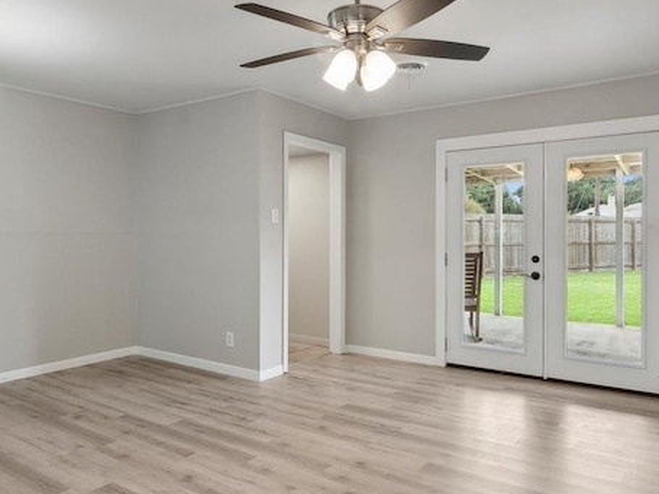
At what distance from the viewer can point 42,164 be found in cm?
488

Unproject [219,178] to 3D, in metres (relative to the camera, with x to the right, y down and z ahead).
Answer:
(-1.02, -0.64, 4.88)

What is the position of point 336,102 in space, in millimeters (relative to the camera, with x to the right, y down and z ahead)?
(75, -1398, 4934)

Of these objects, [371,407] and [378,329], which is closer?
[371,407]

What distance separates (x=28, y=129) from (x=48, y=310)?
65.3 inches

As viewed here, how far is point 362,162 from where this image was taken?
5502mm

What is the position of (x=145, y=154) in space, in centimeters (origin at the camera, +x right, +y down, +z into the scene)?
(-193, -98, 554)

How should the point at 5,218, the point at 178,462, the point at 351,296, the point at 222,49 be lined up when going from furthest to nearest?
the point at 351,296
the point at 5,218
the point at 222,49
the point at 178,462

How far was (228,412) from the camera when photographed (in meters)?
3.79

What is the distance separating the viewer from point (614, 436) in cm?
318

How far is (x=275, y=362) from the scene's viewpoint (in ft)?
15.6

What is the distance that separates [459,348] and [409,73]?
2.59 metres

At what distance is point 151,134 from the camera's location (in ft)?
18.0

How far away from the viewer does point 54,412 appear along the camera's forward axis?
3853 millimetres

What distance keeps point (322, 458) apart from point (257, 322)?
1.80m

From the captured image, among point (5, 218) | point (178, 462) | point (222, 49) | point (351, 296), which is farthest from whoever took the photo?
point (351, 296)

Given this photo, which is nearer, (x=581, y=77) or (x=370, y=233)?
(x=581, y=77)

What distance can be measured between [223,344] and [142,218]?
172 centimetres

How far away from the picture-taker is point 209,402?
4041mm

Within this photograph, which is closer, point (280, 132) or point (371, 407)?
point (371, 407)

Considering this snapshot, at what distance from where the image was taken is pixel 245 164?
4.66m

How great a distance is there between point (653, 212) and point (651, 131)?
25.1 inches

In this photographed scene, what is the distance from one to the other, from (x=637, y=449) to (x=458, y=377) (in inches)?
69.2
